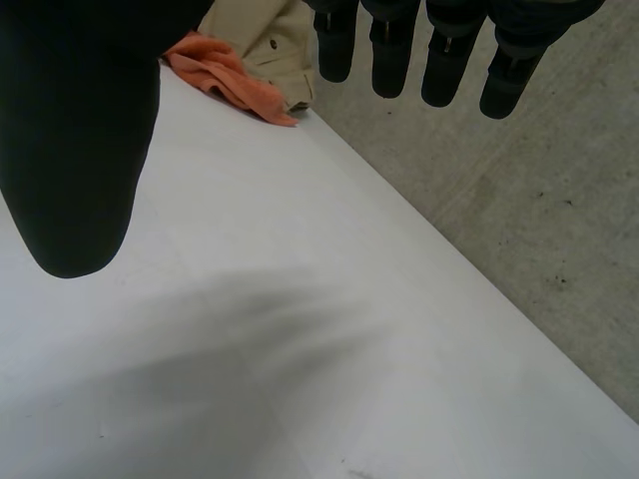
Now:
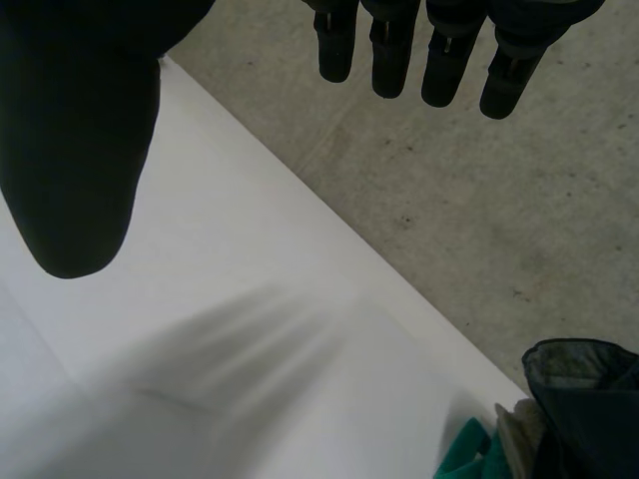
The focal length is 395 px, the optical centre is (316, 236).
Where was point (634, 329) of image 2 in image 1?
out of view
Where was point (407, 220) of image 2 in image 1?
[563, 280]
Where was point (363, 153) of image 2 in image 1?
[511, 205]
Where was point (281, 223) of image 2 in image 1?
[432, 278]
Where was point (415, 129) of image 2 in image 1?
[577, 181]
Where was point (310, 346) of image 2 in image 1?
[490, 429]
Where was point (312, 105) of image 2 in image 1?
[453, 154]
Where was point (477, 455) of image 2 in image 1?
out of view
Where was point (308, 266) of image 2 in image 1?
[466, 330]
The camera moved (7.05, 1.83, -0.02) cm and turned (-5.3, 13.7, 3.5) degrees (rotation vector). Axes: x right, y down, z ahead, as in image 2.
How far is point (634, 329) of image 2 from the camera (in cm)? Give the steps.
Match in image 1: out of view, so can't triangulate
Estimated depth: about 54.9 cm
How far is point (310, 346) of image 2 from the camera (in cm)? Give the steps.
Match in image 1: (490, 429)
Lens distortion: small
With the camera's turn undone = (490, 429) rotated by (5.3, -13.7, -3.5) degrees = (391, 367)
Parallax in x = 391 - 310 = 81 px
Pixels from centre = 391 - 316 = 75 px
Depth = (focal length * move right - pixels from centre * move ahead) / parallax = (395 * 7.05 - 75 * (-0.02)) / 81 = (2784.75 - (-1.5)) / 81 = 2786.25 / 81 = 34.4 cm
